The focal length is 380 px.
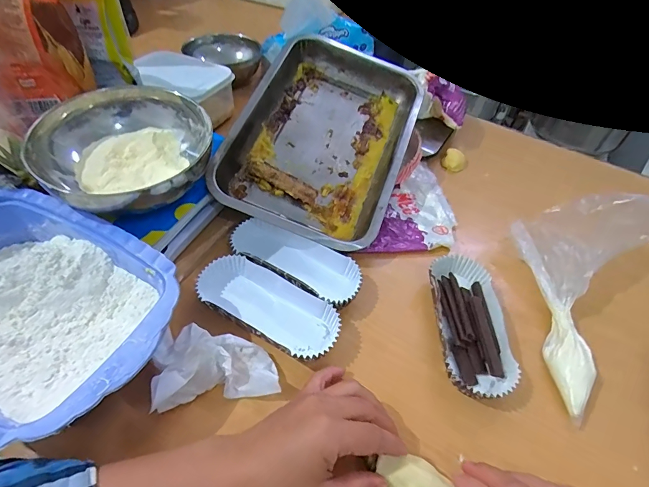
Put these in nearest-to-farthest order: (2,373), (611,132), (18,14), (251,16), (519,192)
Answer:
(2,373), (18,14), (519,192), (251,16), (611,132)

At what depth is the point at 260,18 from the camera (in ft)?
3.212

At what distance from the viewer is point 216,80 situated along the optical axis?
1.789ft

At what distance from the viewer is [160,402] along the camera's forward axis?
0.961 ft

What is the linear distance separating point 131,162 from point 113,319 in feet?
0.588

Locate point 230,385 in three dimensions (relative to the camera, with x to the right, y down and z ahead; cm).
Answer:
(-8.2, 12.2, 32.7)

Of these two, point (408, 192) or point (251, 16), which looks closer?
point (408, 192)

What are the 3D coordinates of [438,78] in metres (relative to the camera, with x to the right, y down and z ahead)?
(0.176, -0.255, 0.583)

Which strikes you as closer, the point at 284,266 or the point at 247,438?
the point at 247,438

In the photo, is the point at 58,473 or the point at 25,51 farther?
the point at 25,51

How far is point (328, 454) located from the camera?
246 mm

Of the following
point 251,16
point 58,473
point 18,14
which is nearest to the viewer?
point 58,473

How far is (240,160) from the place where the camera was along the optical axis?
1.523 ft

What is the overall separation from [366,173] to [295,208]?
0.354 ft

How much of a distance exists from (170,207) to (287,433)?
25.9 cm

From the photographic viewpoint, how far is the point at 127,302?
1.160ft

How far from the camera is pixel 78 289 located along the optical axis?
1.153ft

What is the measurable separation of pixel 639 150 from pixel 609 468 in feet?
5.277

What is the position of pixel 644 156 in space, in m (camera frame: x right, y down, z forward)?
(1.238, -0.336, 1.464)

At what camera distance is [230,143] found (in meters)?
0.446

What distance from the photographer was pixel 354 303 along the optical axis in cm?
39.8

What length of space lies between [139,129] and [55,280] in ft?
0.646

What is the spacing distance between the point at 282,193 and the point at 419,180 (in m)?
0.206
